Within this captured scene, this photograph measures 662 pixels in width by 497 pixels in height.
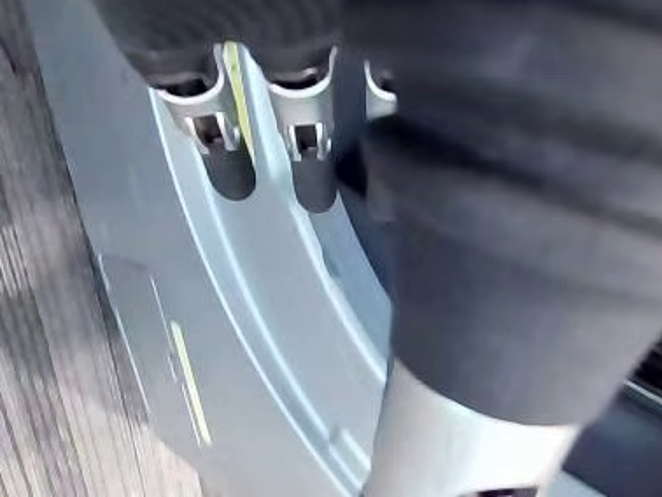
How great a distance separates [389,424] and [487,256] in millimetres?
36

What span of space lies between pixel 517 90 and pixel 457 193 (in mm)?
11

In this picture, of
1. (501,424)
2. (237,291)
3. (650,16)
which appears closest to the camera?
(650,16)

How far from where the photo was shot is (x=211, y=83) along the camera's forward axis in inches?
4.78

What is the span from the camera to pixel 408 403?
2.99 inches

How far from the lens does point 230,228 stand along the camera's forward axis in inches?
8.86

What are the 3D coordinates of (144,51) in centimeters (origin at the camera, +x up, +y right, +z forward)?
(2.7, -2.6, 8.0)

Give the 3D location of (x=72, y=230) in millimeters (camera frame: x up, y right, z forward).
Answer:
(11, -182, 389)

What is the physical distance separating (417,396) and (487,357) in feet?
0.046

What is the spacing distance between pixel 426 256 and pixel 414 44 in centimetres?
2.3

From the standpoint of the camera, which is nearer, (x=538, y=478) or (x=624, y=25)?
(x=624, y=25)

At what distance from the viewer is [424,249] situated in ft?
0.209

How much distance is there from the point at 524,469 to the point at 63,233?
1.257 feet

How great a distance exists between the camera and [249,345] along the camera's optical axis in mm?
239

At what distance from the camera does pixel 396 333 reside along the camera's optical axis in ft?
0.238

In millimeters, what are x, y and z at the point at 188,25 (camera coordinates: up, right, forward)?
(25, -16, 66)

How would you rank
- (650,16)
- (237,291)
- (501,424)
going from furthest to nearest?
(237,291) > (501,424) > (650,16)

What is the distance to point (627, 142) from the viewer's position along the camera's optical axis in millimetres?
49

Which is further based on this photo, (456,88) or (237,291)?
(237,291)

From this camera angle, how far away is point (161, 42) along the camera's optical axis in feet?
0.241

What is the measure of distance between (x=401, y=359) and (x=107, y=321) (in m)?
0.385

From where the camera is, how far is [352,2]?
56 mm

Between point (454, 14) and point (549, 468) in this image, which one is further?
point (549, 468)
